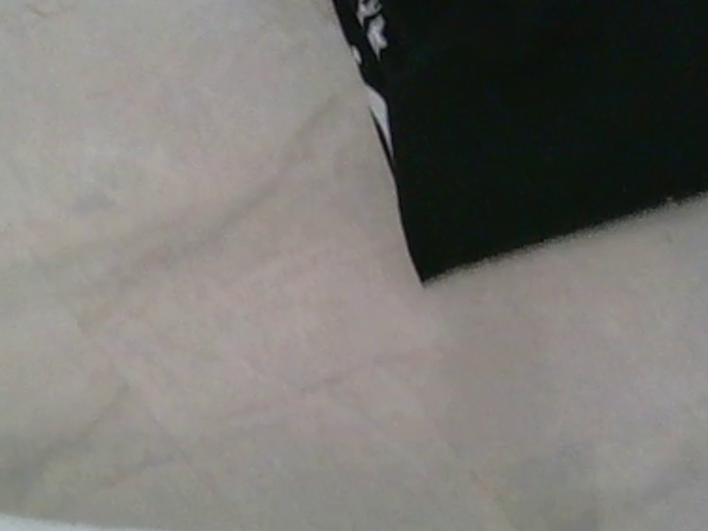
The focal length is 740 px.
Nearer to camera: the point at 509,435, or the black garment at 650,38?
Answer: The black garment at 650,38
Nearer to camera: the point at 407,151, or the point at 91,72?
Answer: The point at 407,151
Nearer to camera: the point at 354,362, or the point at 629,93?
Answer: The point at 629,93
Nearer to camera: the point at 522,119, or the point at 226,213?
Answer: The point at 522,119
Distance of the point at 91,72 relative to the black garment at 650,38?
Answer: Approximately 5.8 in
